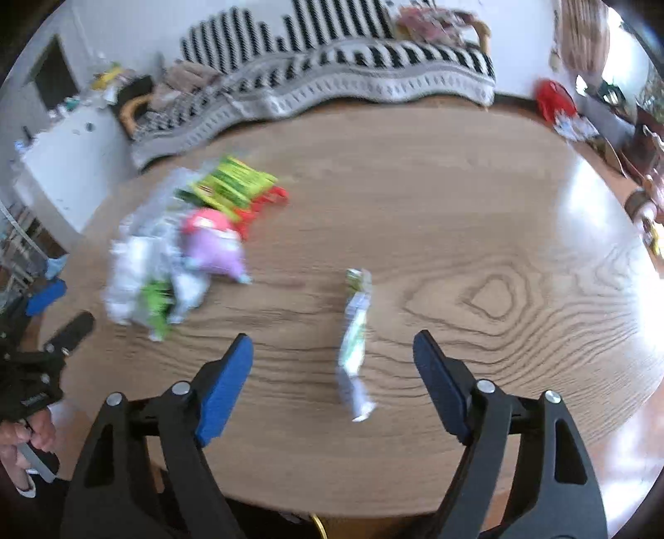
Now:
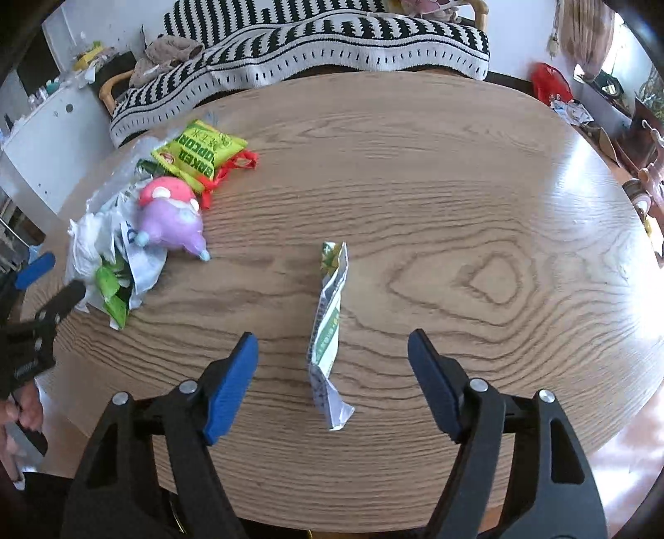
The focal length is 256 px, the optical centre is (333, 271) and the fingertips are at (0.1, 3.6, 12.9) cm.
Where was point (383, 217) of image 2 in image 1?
[399, 247]
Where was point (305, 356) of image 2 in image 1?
[333, 362]
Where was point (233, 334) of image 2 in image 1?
[269, 346]
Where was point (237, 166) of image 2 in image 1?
[269, 200]
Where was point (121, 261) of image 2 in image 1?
[166, 281]
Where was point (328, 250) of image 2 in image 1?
[351, 276]
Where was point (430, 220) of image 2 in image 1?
[439, 248]
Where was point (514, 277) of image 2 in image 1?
[509, 294]
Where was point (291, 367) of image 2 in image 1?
[321, 372]
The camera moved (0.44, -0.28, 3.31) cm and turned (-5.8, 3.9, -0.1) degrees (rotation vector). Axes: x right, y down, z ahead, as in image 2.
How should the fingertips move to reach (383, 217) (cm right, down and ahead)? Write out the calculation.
Match in image 1: (399, 247)
Lens distortion: small
Corrected for the turn = (399, 247) rotated by (5.8, -3.9, 0.1) degrees = (382, 221)
Disparity in y = 221 - 217 = 4 px, too small to triangulate
Estimated depth: about 17.7 cm
Right of the camera: about 3.6 cm
Down from the camera: about -3.8 cm
Offset = (right, down, depth) - fingertips = (3.6, -3.8, 17.7) - (0.1, 3.6, 12.9) = (3.5, -7.4, 4.8) cm
If I closed now, would that point be between the fingertips? no
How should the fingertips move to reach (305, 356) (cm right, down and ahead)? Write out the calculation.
Match in image 1: (333, 362)
Lens distortion: too large to triangulate
Estimated depth: about 13.9 cm
Right of the camera: about -1.6 cm
Down from the camera: about 4.8 cm
Offset = (right, down, depth) - fingertips = (-1.6, 4.8, 13.9) - (0.1, 3.6, 12.9) = (-1.7, 1.2, 1.0) cm
If I closed now, would that point be between the fingertips? maybe
